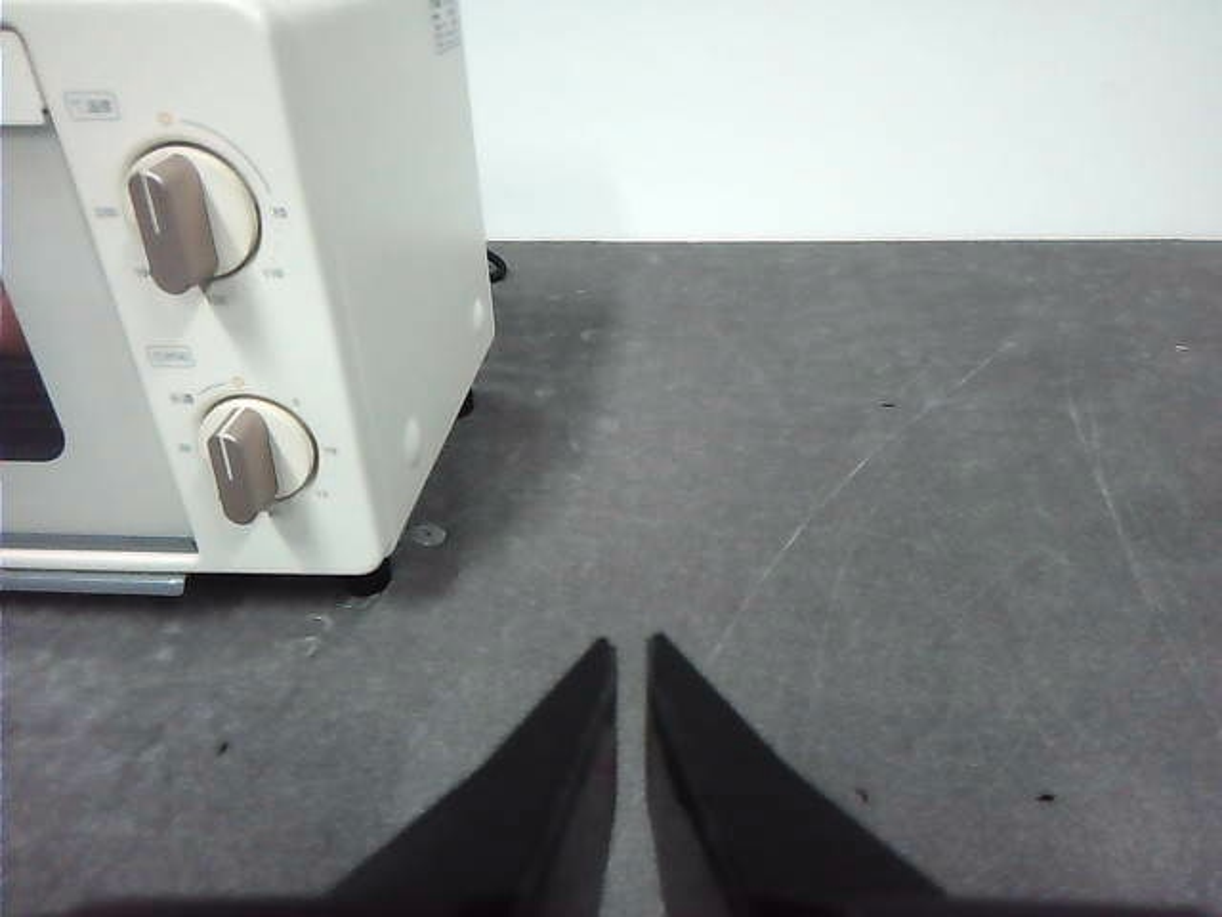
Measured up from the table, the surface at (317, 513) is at 53 millimetres.
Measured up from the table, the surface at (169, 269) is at 142 millimetres.
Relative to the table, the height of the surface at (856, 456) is 0 millimetres.
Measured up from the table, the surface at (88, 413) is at 87 millimetres.
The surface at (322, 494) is 61 millimetres above the table.
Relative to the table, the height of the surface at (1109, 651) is 0 millimetres.
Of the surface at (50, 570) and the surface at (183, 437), the surface at (50, 570) is lower.
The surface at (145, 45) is 194 millimetres above the table.
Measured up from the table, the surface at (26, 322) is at 118 millimetres.
